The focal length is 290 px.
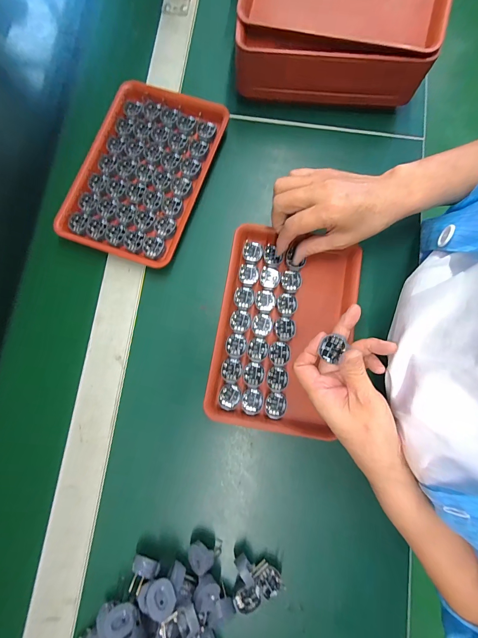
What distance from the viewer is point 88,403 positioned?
0.338 metres

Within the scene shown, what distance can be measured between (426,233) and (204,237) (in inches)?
10.39

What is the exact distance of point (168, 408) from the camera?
0.367 meters

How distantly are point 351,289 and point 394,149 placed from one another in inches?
8.71

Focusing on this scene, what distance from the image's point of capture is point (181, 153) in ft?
1.271

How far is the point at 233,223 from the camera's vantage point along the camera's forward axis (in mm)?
380

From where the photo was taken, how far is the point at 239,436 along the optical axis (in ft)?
1.122

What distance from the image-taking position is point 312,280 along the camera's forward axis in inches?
14.16

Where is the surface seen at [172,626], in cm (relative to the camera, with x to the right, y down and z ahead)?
(-6.3, 29.2, 27.6)

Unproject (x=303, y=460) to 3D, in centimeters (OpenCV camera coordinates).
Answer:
(7.8, 17.0, 35.0)

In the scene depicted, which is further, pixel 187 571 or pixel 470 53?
pixel 470 53

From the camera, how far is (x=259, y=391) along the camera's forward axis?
1.106 feet

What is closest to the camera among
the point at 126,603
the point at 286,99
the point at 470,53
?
the point at 126,603

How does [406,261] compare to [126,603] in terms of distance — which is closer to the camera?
[126,603]

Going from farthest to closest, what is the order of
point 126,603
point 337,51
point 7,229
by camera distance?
1. point 7,229
2. point 337,51
3. point 126,603

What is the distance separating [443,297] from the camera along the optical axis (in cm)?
24.5

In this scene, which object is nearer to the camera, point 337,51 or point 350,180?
point 350,180

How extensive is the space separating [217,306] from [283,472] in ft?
0.703

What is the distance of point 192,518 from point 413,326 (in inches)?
12.43

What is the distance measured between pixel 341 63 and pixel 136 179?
28.5 centimetres

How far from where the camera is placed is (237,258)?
0.361 meters

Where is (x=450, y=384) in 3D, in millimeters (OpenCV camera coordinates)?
(168, 52, 231)

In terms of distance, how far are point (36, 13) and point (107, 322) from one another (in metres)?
1.234
